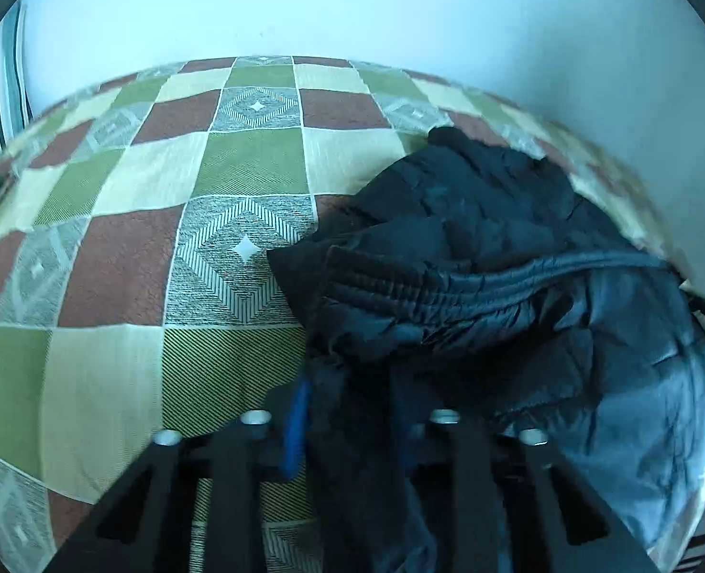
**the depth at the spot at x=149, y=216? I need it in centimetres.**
18 centimetres

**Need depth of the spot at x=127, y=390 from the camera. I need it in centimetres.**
12 centimetres

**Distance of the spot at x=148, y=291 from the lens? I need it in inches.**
6 inches

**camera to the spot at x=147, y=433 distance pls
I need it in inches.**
4 inches

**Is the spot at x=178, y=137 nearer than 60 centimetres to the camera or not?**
yes

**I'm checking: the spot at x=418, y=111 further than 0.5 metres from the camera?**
no

